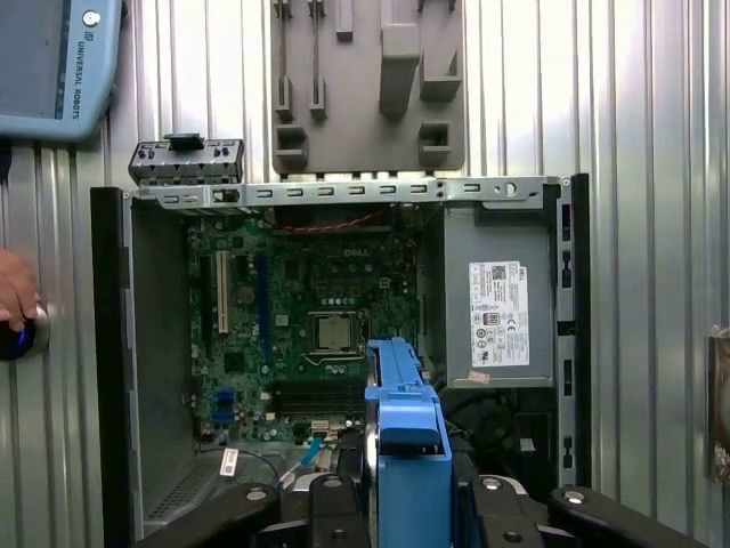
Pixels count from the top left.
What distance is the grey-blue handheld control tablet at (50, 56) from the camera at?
Roughly 46.9 centimetres.
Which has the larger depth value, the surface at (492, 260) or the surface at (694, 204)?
Farther: the surface at (694, 204)
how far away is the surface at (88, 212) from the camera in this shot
Close to 50.6 centimetres.
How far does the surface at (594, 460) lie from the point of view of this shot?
It's about 49.2 centimetres away.
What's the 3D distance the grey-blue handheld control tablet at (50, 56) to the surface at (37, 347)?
Around 31.7 centimetres, point to point.
